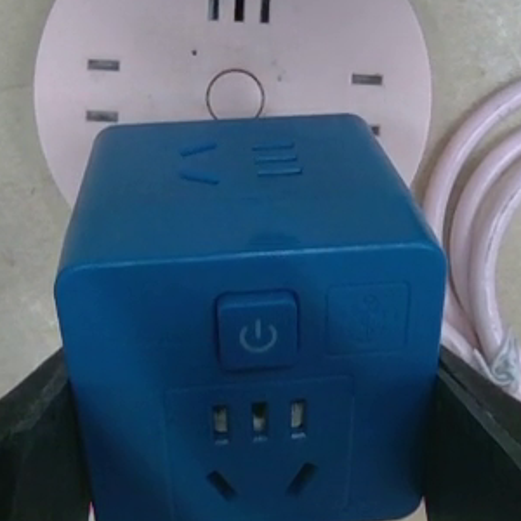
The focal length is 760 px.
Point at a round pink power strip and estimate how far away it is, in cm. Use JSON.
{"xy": [230, 16], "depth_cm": 18.7}
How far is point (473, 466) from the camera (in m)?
0.097
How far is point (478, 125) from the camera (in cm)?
22.0
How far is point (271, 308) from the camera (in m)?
0.109
